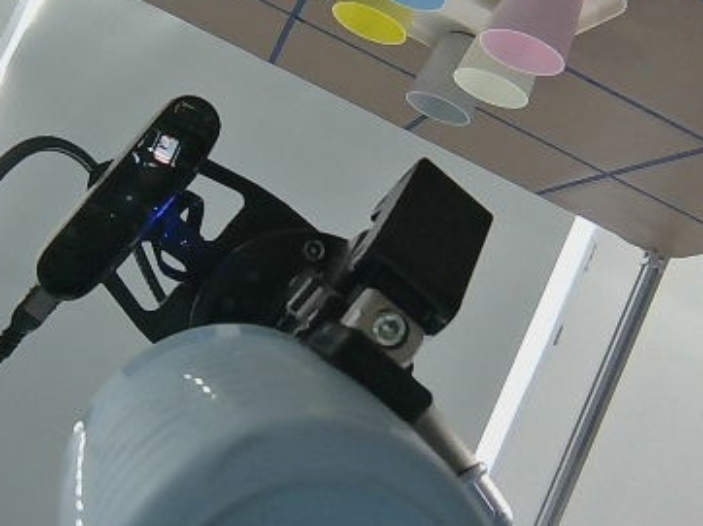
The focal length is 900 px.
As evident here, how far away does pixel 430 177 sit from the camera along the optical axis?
0.251m

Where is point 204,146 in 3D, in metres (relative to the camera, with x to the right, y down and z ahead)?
(-0.051, -0.041, 0.312)

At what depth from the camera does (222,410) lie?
0.450 feet

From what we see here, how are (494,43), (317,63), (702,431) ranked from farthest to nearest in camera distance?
(702,431)
(317,63)
(494,43)

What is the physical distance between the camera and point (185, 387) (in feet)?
0.509

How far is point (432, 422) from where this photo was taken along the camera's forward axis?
16.67 inches

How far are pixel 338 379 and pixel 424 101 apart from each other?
89.8 cm

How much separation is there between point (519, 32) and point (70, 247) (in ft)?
1.772

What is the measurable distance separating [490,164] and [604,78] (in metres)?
0.463

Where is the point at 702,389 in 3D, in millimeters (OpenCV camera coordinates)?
(1031, 373, 2791)

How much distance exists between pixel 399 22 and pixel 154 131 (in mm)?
594

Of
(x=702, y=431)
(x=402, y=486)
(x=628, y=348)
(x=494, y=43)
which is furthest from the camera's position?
(x=702, y=431)

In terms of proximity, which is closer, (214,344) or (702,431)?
(214,344)

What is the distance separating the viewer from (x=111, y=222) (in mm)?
305

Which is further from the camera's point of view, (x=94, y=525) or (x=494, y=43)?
(x=494, y=43)

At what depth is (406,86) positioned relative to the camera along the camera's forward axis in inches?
49.23

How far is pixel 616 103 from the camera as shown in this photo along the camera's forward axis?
103.2 centimetres

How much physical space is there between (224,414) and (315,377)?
0.069 feet

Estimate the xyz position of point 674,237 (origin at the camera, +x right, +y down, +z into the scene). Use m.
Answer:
(0.483, -0.038, 1.413)

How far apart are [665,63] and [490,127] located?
39.8 cm

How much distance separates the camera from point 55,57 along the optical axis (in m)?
2.333

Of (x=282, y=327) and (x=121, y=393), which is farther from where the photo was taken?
(x=282, y=327)

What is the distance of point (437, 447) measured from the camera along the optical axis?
432 millimetres
